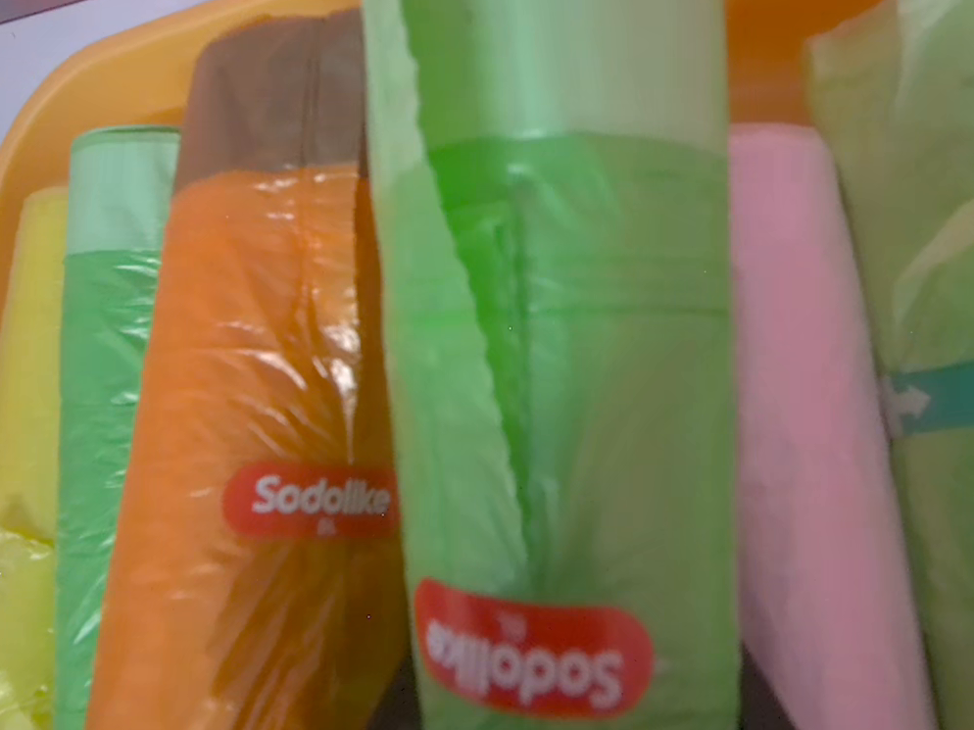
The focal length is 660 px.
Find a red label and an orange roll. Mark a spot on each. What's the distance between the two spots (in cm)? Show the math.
Red label: at (533, 658), depth ≈ 6.6 cm
Orange roll: at (252, 634), depth ≈ 9.6 cm
Difference in the image plane ≈ 4.4 cm
Depth difference = 9.6 - 6.6 = 3.0 cm
Straight-line distance = √(difference in the image plane² + depth difference²) = √(4.4² + 3.0²) = 5.3 cm
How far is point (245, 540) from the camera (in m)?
0.099
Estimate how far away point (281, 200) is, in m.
0.113
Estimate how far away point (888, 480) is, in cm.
11.2
